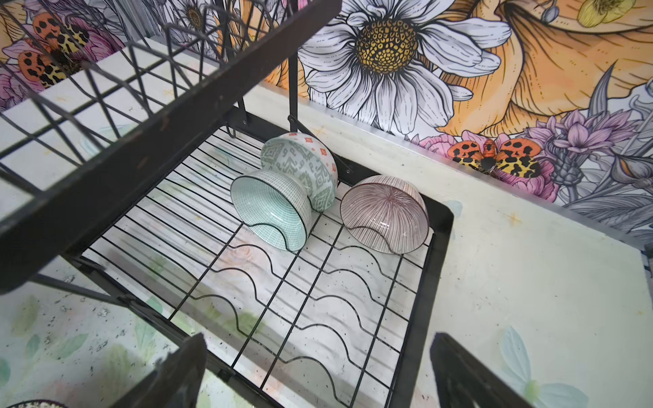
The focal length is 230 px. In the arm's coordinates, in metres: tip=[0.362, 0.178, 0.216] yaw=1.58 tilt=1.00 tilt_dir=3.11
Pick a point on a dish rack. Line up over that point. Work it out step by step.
Dish rack: at (139, 135)
Going straight down, the gripper lands at: (308, 355)
Gap right in the picture ≈ -0.071 m
Gap up in the picture ≈ 0.067 m
Picture right, in the arm's axes = (cos(yaw), sin(yaw)) = (cos(1.58), sin(1.58)) = (-0.009, 1.000)
Picture up, in the arm's axes = (-sin(yaw), cos(yaw)) = (-1.000, -0.009)
Move = gap right · picture right + gap up · picture up = -0.071 · (-0.009, 1.000) + 0.067 · (-1.000, -0.009) = (-0.066, -0.072) m
New position = tip + move = (0.362, 0.178) + (-0.066, -0.072) = (0.296, 0.106) m
Length of the move = √((-0.066)² + (-0.072)²) = 0.098 m
Lined up to begin with (within 0.02 m)? 0.098 ≥ 0.02, so no
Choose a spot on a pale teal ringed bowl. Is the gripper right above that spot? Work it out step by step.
Pale teal ringed bowl: at (268, 197)
Going straight down, the gripper lands at: (308, 355)
Gap right in the picture ≈ -0.057 m
Gap up in the picture ≈ 0.174 m
Picture right, in the arm's axes = (cos(yaw), sin(yaw)) = (cos(1.58), sin(1.58)) = (-0.009, 1.000)
Picture up, in the arm's axes = (-sin(yaw), cos(yaw)) = (-1.000, -0.009)
Move = gap right · picture right + gap up · picture up = -0.057 · (-0.009, 1.000) + 0.174 · (-1.000, -0.009) = (-0.173, -0.059) m
New position = tip + move = (0.362, 0.178) + (-0.173, -0.059) = (0.189, 0.119) m
Length of the move = √((-0.173)² + (-0.059)²) = 0.183 m
Lined up (within 0.02 m)? 0.183 ≥ 0.02, so no
